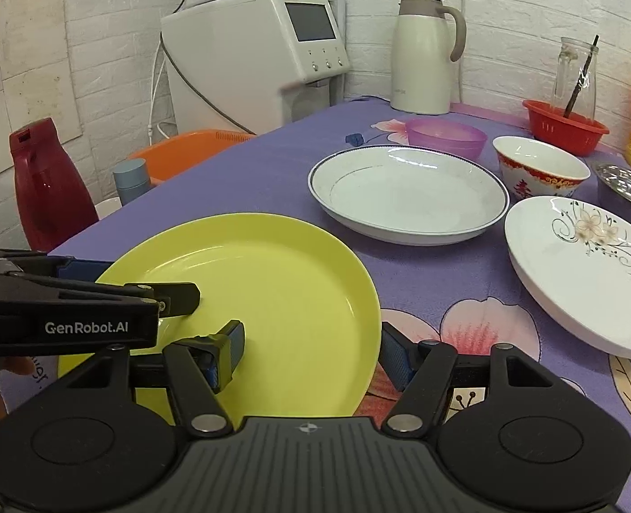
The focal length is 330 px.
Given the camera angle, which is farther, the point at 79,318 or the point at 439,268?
the point at 439,268

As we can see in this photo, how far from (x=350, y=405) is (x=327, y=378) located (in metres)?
0.020

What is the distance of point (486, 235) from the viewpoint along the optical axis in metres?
0.255

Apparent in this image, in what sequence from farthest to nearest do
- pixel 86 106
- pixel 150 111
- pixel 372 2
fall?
pixel 150 111, pixel 86 106, pixel 372 2

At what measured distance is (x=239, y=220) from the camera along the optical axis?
199 millimetres

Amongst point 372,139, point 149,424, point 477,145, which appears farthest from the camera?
point 372,139

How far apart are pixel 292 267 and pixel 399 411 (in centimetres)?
12.9

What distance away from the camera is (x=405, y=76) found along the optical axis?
579 millimetres

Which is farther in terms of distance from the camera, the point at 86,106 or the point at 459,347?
the point at 86,106

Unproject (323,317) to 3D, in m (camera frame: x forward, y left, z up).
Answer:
(0.158, -0.004, -0.029)

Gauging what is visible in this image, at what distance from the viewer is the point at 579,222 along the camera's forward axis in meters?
0.237

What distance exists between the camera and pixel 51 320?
81 millimetres

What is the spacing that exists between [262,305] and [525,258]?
16.7 centimetres

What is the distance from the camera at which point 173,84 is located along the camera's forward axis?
2.562 ft

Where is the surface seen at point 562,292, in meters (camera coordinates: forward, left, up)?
(0.189, -0.176, -0.027)

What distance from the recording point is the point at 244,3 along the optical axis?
54.3 cm

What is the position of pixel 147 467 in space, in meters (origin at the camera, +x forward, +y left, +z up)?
(0.041, 0.027, -0.034)

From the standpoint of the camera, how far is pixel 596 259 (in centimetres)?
21.1

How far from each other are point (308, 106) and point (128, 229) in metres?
0.603

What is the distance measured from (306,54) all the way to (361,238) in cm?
53.3

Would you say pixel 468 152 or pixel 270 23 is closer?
pixel 468 152

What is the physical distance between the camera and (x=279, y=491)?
0.041 meters

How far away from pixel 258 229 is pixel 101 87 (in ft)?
2.813
